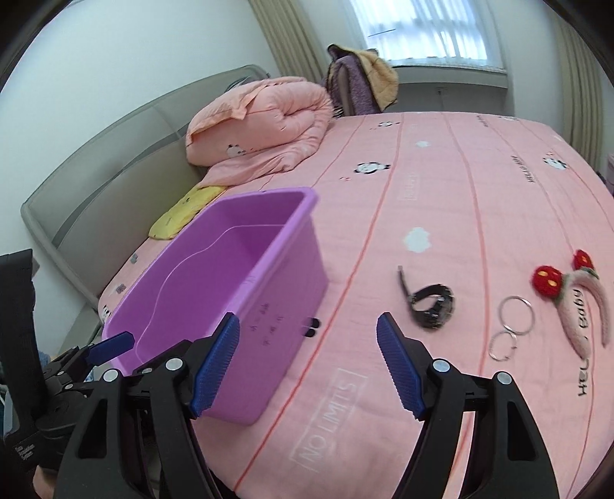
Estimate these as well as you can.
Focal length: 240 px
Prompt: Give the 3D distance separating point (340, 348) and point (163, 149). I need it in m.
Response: Approx. 1.254 m

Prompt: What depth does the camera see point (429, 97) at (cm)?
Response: Approx. 192.9 cm

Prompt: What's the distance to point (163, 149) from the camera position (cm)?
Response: Approx. 96.5 cm

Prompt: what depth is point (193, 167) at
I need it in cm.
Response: Approx. 112.7 cm

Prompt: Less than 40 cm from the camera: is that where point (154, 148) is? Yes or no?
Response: No

